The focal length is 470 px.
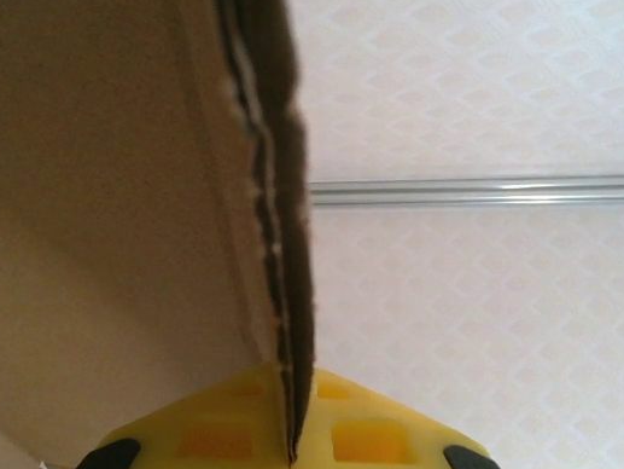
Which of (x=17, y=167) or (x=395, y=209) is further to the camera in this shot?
(x=395, y=209)

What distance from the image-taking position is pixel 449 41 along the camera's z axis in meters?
0.45

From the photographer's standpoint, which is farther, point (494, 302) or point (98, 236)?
point (494, 302)

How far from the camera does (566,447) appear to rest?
642mm

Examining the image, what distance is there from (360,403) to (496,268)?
70.9 cm

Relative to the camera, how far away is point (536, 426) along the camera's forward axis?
0.65 metres

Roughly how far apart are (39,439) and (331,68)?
41.2 centimetres

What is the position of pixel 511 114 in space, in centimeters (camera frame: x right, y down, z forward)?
(23.1, -14.0, 56.2)

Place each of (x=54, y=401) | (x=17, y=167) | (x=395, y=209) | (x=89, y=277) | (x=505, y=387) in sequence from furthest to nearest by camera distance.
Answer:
(x=395, y=209) → (x=505, y=387) → (x=54, y=401) → (x=89, y=277) → (x=17, y=167)

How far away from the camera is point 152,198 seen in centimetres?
9.5

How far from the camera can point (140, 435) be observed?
64 mm

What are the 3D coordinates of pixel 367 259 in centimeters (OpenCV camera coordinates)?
(8.7, 3.9, 75.2)

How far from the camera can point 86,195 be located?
3.83 inches

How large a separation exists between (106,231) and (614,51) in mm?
505

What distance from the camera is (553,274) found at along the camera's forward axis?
719mm

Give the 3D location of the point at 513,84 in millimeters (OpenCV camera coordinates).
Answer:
(210, -157, 505)

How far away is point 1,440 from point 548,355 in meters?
0.68

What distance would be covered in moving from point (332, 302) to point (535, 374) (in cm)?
30.4

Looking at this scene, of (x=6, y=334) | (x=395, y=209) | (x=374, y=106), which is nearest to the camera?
(x=6, y=334)

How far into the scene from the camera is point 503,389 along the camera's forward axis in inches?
26.50

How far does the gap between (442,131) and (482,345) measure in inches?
12.43

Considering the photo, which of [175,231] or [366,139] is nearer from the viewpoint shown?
[175,231]

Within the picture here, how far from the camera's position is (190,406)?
0.237 feet
